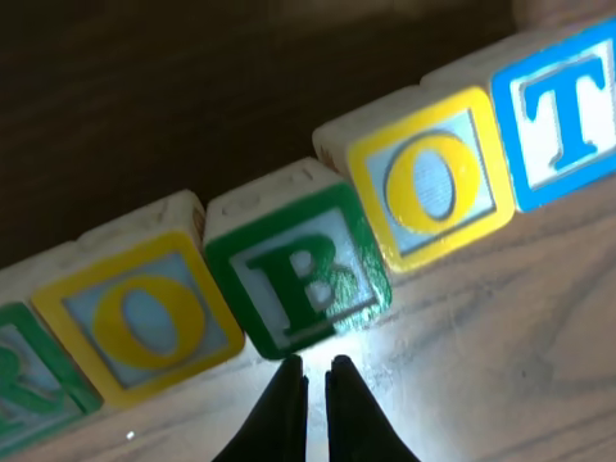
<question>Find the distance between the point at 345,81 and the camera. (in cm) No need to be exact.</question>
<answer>10 centimetres</answer>
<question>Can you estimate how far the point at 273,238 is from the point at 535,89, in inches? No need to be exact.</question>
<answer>2 inches</answer>
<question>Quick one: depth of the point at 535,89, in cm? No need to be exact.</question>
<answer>8 centimetres</answer>
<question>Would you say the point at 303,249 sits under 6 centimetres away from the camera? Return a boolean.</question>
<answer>False</answer>
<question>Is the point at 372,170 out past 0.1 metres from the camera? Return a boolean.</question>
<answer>False</answer>
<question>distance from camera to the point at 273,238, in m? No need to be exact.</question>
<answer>0.08 metres</answer>
